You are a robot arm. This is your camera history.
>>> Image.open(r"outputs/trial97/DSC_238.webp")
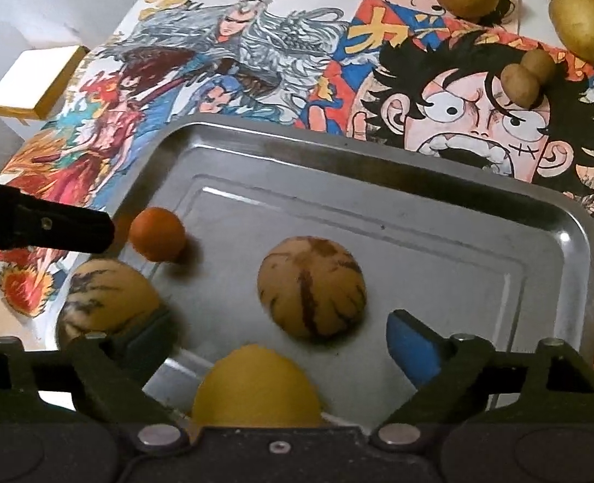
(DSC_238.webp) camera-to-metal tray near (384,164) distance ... 23.5 centimeters
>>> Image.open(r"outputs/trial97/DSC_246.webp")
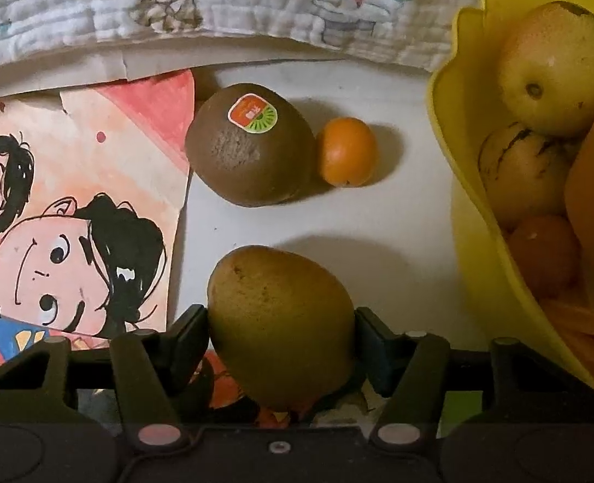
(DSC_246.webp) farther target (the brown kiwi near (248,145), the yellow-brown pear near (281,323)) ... The brown kiwi
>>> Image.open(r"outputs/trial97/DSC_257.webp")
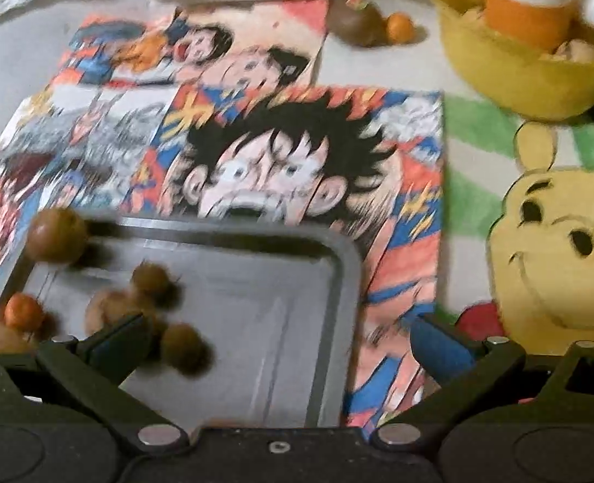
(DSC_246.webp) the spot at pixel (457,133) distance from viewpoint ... 10.4 centimeters
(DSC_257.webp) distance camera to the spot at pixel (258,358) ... 25.1 centimeters
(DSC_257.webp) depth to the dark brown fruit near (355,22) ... 37.2 centimeters
